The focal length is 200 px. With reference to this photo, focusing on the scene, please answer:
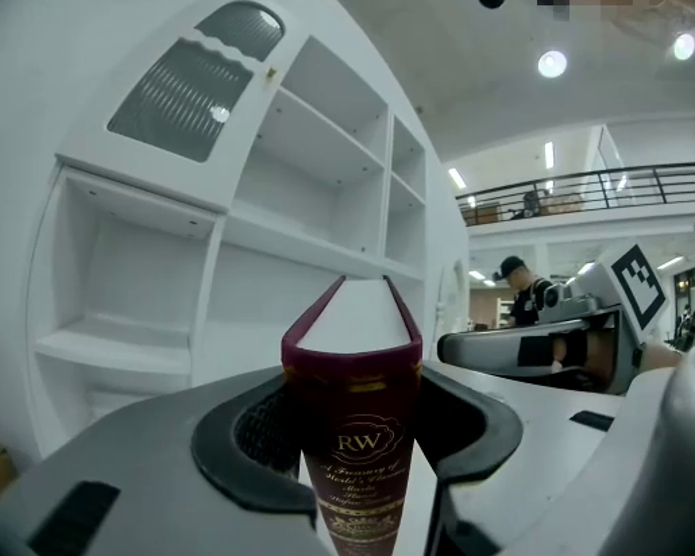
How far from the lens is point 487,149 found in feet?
11.121

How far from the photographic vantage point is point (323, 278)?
736mm

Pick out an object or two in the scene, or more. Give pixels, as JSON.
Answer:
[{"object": "dark railing", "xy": [591, 180]}, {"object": "arched louvred panel", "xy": [196, 70]}]

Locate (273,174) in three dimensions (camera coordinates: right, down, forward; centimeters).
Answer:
(-24.1, -33.0, 58.8)

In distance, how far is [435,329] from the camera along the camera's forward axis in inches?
54.88

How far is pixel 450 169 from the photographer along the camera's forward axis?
431.5cm

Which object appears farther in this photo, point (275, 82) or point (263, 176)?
point (263, 176)

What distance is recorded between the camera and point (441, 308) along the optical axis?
4.661ft

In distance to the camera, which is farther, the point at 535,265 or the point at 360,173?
the point at 535,265

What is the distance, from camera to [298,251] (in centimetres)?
51.9

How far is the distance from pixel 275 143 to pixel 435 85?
4.822 metres

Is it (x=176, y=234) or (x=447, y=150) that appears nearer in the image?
(x=176, y=234)

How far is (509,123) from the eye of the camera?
2.892 meters

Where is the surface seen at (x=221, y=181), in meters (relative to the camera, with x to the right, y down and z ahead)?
(-0.201, -0.151, 0.276)

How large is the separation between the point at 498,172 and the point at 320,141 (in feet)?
17.379

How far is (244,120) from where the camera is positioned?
0.945ft

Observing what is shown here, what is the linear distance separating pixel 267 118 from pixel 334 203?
386mm

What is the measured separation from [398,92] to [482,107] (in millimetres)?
3858
